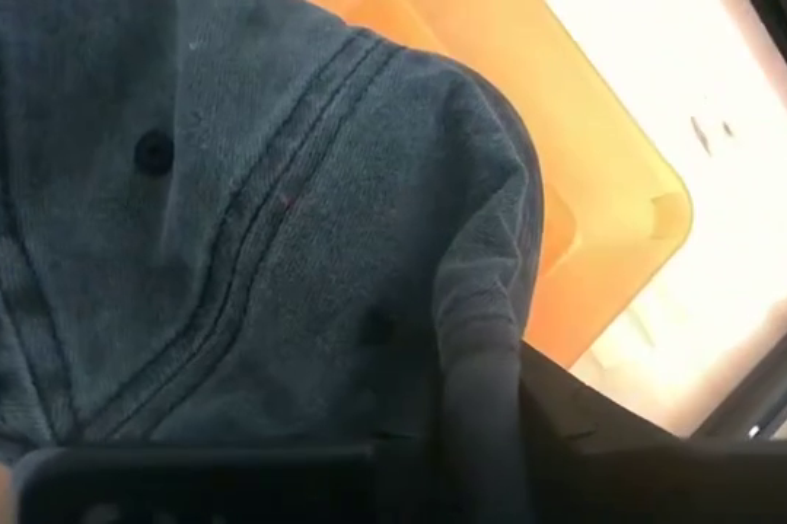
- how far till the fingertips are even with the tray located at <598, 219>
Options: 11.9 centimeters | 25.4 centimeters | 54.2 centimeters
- 11.9 centimeters
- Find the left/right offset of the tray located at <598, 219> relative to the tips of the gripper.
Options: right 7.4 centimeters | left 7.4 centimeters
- right 7.4 centimeters
